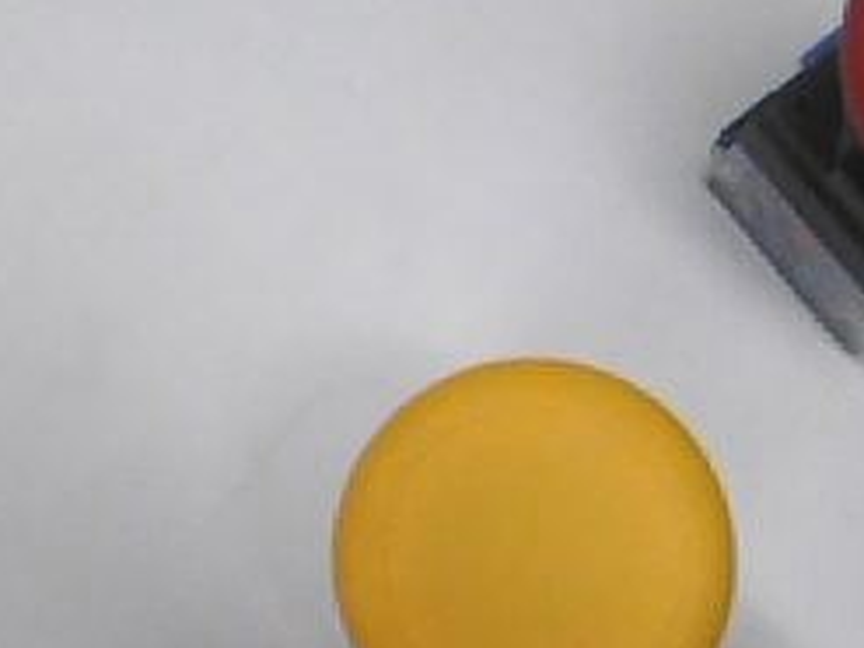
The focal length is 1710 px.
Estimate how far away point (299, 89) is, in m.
0.24
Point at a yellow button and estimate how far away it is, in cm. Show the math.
Location: (533, 541)
Edges: (337, 562), (732, 562)
Span in pixels = 732 − 337 = 395 px
Real span ≈ 3.7 cm
Distance = focal length × real span ÷ span in pixels = 1710 × 3.7 ÷ 395 = 16.0 cm
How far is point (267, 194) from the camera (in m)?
0.24
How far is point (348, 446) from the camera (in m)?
0.24
